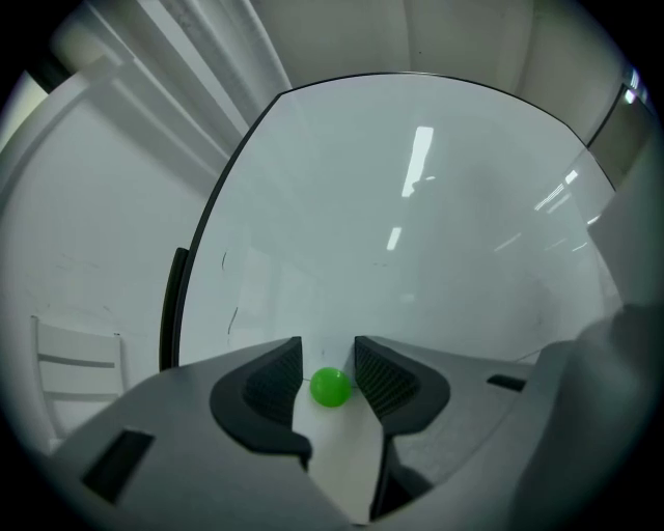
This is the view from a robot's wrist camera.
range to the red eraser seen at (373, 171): red eraser not found
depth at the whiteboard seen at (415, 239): 124mm
